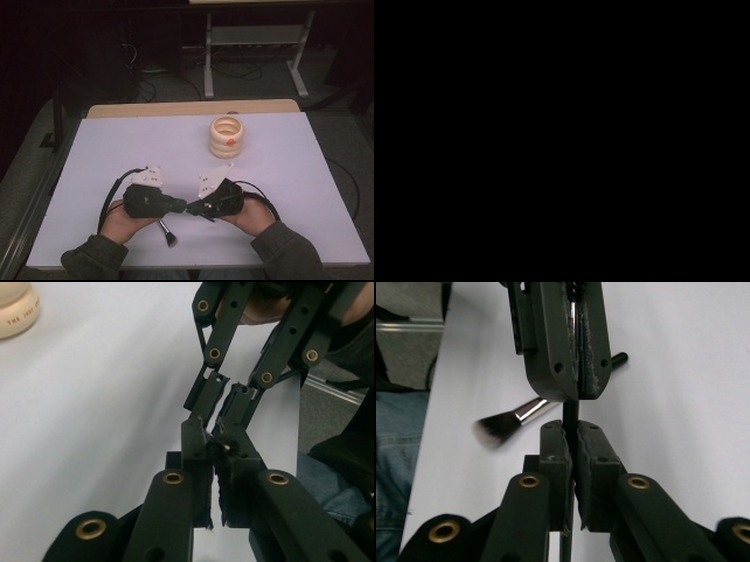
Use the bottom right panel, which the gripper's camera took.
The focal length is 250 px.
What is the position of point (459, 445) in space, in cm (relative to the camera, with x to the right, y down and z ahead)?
(-7.9, 1.8, 18.9)

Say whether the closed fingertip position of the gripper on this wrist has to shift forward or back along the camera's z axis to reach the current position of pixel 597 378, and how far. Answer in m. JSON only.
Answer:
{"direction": "back", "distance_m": 0.024}

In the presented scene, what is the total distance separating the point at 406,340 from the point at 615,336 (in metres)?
1.085

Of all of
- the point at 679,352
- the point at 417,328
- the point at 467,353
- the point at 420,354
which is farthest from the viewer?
the point at 417,328

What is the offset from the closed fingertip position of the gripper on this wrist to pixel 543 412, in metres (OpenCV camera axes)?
(-0.016, -0.015, 0.096)

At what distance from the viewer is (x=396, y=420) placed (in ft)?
0.919

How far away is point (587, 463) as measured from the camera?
0.264 feet

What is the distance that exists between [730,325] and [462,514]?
331 mm

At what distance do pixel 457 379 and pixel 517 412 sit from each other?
69 millimetres

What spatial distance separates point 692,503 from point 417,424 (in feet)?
0.937

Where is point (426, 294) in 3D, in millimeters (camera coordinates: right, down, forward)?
(-675, -635, 1200)

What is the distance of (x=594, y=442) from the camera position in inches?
3.45

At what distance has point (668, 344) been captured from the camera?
0.270 meters

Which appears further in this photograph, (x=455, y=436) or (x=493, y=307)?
(x=493, y=307)

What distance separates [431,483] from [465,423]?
52 mm

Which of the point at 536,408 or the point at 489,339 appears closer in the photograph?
the point at 536,408

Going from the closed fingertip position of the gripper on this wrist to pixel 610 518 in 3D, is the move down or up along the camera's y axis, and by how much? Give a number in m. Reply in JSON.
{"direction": "down", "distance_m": 0.022}

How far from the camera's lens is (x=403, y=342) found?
102.9 centimetres

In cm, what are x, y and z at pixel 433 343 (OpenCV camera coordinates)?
(-55.6, -34.0, 104.7)

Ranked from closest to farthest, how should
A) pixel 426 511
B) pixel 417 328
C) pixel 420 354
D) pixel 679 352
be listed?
1. pixel 426 511
2. pixel 679 352
3. pixel 420 354
4. pixel 417 328

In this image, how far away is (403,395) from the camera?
0.319 metres

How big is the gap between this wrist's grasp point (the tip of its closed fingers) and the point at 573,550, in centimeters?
9.2

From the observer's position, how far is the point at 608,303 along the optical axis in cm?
29.1

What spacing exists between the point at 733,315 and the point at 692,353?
92mm

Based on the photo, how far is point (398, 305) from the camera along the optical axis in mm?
1143

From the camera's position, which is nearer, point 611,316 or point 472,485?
point 472,485

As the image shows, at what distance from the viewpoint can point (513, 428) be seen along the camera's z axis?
191 mm
